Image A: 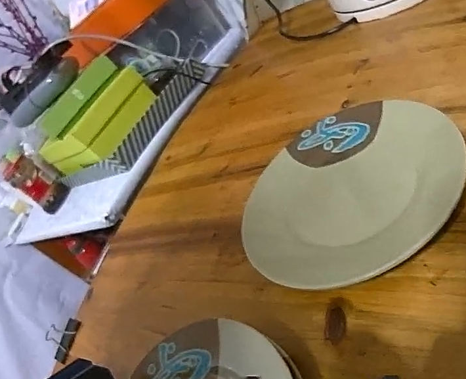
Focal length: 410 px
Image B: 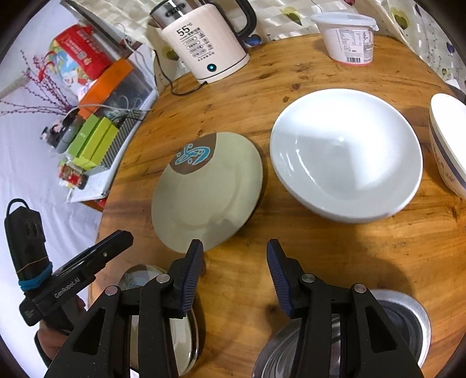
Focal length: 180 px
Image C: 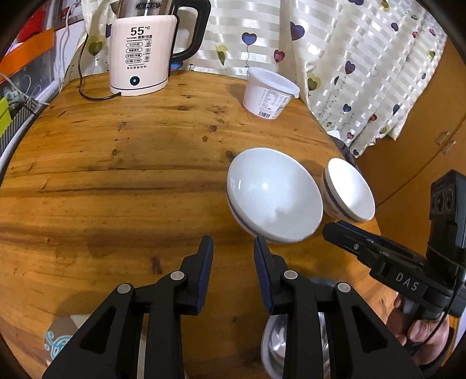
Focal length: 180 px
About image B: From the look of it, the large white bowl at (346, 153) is 12.1 centimeters from the camera.
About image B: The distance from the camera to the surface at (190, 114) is 31.5 centimeters.
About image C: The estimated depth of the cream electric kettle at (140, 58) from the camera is 23.0 centimeters.
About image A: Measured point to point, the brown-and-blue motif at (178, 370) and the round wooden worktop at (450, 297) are 16.1 centimeters apart.
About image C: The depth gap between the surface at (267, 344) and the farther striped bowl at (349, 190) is 15.2 centimeters.
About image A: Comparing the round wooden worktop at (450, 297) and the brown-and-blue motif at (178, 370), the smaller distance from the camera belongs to the round wooden worktop.
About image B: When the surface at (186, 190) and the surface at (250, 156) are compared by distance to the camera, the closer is the surface at (250, 156).
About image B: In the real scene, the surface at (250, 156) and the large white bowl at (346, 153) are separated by 9.4 centimeters, point to point.
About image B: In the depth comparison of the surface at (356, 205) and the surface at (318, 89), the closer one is the surface at (356, 205).
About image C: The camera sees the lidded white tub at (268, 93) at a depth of 30.2 centimeters.
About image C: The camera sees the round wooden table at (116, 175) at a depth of 19.5 centimeters.
